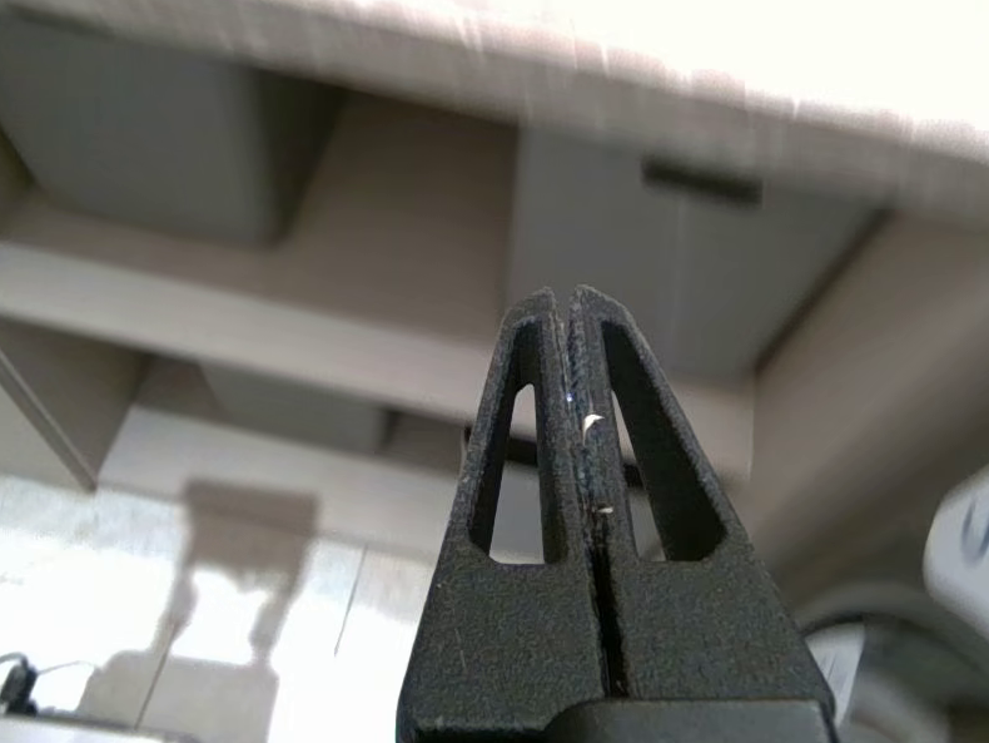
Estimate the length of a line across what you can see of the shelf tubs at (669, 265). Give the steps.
Actual size ≈ 22.4 cm
Edges: (511, 230), (807, 296)
Size in the image = √((807 − 511)² + (296 − 230)²) = 303 px
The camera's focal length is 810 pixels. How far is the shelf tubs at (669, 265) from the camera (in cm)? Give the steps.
Depth = focal length × actual size ÷ size in the image = 810 × 22.4 ÷ 303 = 59.9 cm
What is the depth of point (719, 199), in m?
0.525
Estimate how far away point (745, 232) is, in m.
0.550
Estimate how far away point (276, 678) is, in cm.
99.2
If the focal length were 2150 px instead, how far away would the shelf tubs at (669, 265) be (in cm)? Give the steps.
Depth = focal length × actual size ÷ size in the image = 2150 × 22.4 ÷ 303 = 158.9 cm
